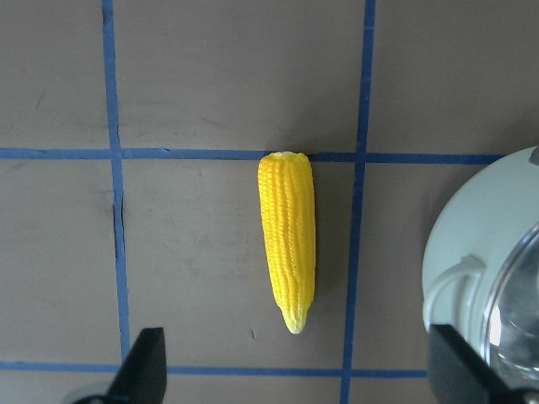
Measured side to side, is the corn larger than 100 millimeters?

no

